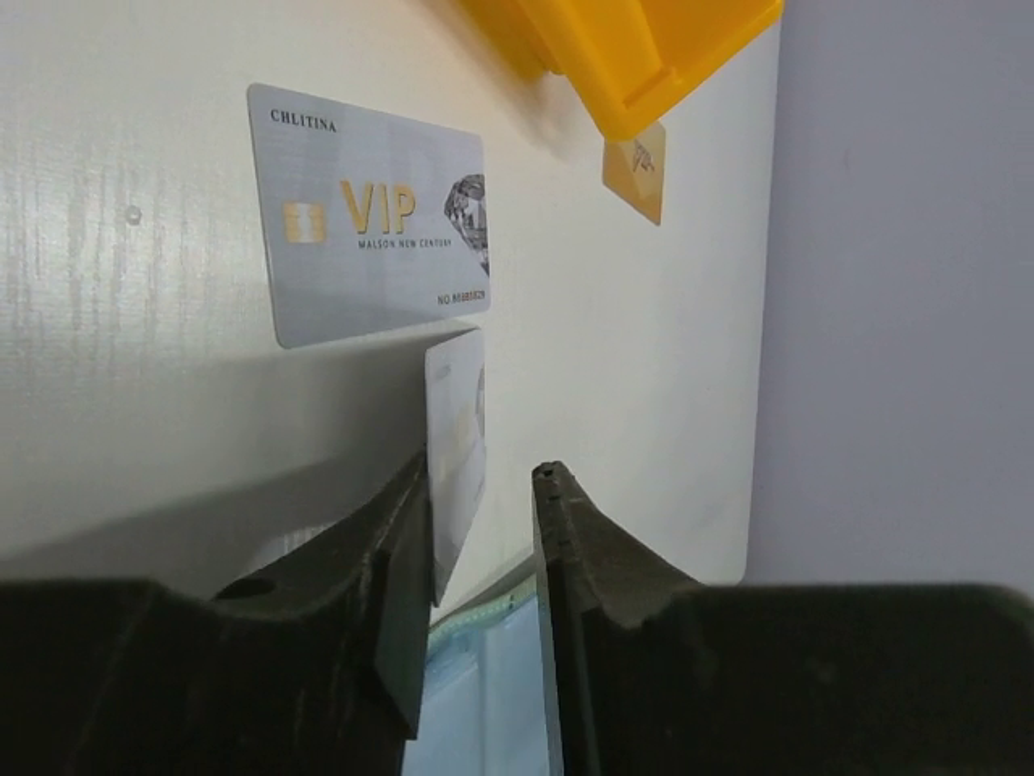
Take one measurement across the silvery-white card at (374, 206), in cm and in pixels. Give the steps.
True size ≈ 5.4 cm
Endpoints: (363, 109), (389, 329)
Size in pixels = √((389 − 363)² + (329 − 109)²) = 222 px
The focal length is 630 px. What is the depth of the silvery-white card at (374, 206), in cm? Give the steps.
Depth = focal length × true size ÷ size in pixels = 630 × 5.4 ÷ 222 = 15.3 cm
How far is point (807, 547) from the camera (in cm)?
70.4
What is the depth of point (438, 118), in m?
0.177
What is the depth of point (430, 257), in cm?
17.8
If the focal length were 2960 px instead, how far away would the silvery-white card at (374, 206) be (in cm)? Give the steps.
Depth = focal length × true size ÷ size in pixels = 2960 × 5.4 ÷ 222 = 72.0 cm
